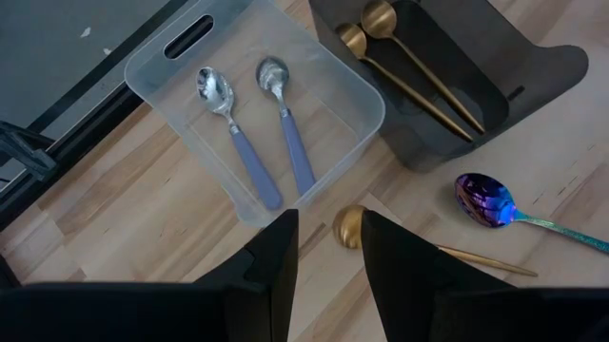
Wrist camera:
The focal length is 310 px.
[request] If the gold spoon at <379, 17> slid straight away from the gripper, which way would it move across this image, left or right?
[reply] right
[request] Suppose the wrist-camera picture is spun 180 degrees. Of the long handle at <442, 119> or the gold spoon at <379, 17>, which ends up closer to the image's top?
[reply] the long handle
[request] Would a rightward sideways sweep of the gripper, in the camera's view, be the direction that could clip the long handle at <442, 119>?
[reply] yes
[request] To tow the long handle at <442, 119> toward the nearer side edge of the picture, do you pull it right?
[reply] yes
